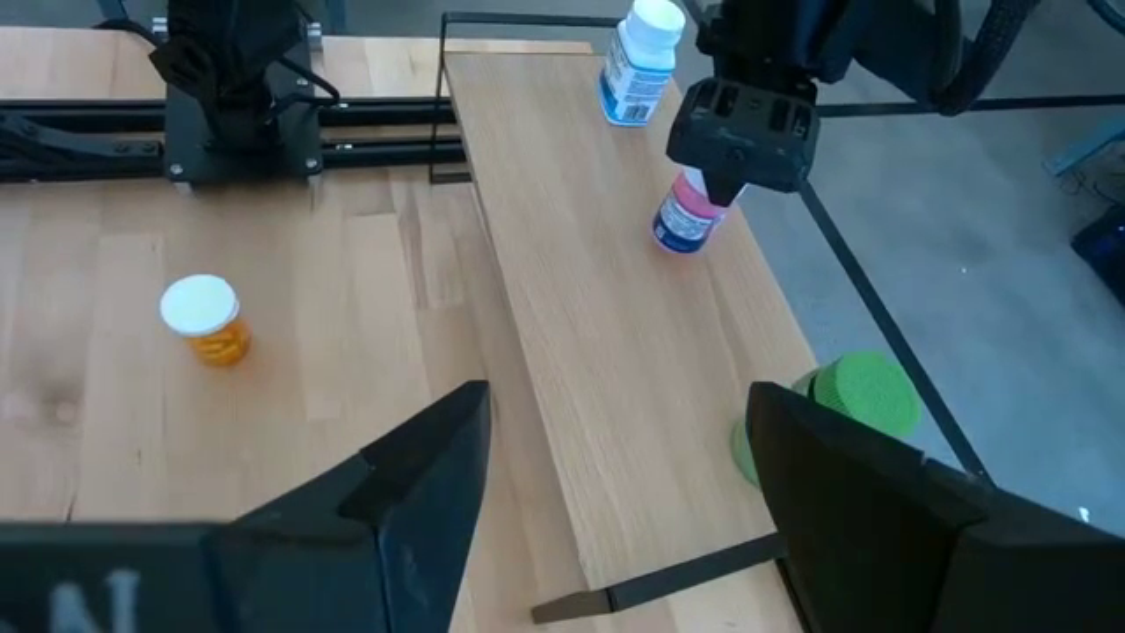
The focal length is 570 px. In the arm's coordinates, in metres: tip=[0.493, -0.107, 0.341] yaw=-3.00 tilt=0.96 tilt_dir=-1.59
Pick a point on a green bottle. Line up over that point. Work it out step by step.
Green bottle: at (874, 391)
Going straight down, the gripper lands at: (469, 604)
Gap right in the picture ≈ 0.157 m
Gap up in the picture ≈ 0.066 m
Picture right, in the arm's axes = (cos(yaw), sin(yaw)) = (cos(-3.00), sin(-3.00)) = (-0.990, -0.141)
Picture up, in the arm's axes = (-sin(yaw), cos(yaw)) = (0.141, -0.990)
Move = gap right × picture right + gap up × picture up = 0.157 × (-0.990, -0.141) + 0.066 × (0.141, -0.990) = (-0.146, -0.087) m
Goal = tip + move = (0.493, -0.107) + (-0.146, -0.087) = (0.347, -0.194) m
Distance to move = √((-0.146)² + (-0.087)²) = 0.170 m
Lined up to begin with (within 0.02 m)? 0.170 ≥ 0.02, so no
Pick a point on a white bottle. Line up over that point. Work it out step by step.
White bottle: at (637, 64)
Going straight down, the gripper lands at: (469, 604)
Gap right in the picture ≈ 0.073 m
Gap up in the picture ≈ 0.326 m
Picture right, in the arm's axes = (cos(yaw), sin(yaw)) = (cos(-3.00), sin(-3.00)) = (-0.990, -0.141)
Picture up, in the arm's axes = (-sin(yaw), cos(yaw)) = (0.141, -0.990)
Move = gap right × picture right + gap up × picture up = 0.073 × (-0.990, -0.141) + 0.326 × (0.141, -0.990) = (-0.026, -0.333) m
Goal = tip + move = (0.493, -0.107) + (-0.026, -0.333) = (0.467, -0.440) m
Distance to move = √((-0.026)² + (-0.333)²) = 0.334 m
Lined up to begin with (within 0.02 m)? 0.334 ≥ 0.02, so no
